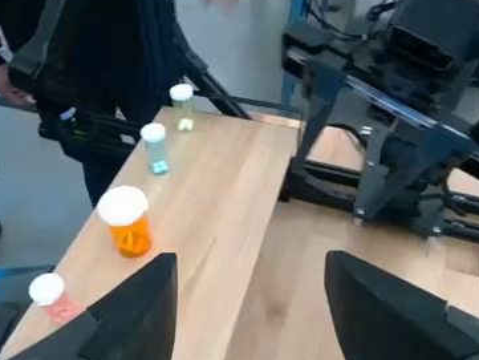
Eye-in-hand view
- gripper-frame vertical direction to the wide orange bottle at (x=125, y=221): down
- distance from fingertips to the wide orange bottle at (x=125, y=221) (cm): 31.0
